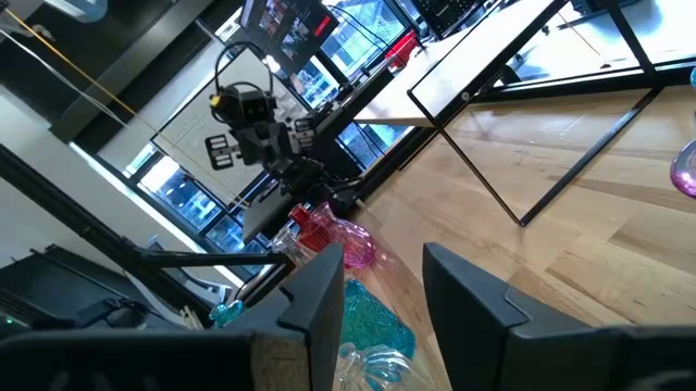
How far forward must the end effector still travel before its fingertips come level with the textured teal-blue vase near (373,327)?
165 mm.
In the image, to point at the textured teal-blue vase near (373,327), up or down for the end effector?
Down.
